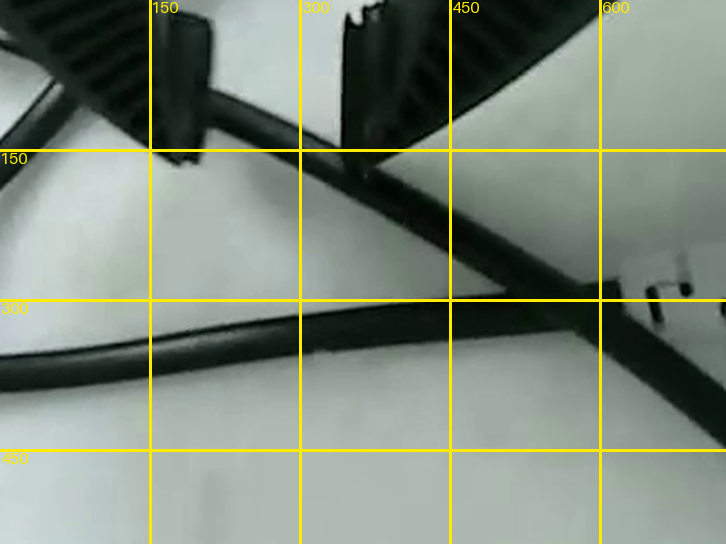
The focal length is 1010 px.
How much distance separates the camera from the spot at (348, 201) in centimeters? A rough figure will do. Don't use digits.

Fourteen centimetres.

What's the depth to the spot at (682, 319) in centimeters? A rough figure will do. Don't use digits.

Thirteen centimetres.

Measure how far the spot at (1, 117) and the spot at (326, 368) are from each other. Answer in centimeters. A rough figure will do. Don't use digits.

Six centimetres.

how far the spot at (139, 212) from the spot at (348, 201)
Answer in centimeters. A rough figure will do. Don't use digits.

Three centimetres.

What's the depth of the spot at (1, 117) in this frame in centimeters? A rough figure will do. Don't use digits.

Fifteen centimetres.

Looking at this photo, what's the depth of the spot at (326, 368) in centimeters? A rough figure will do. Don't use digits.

Thirteen centimetres.

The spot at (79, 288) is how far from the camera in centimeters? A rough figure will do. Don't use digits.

Fourteen centimetres.

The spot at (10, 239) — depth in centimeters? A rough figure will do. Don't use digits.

Fourteen centimetres.

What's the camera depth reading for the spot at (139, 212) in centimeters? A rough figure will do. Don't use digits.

Fourteen centimetres.

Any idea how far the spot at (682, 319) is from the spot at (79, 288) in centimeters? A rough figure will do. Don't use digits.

Eight centimetres.

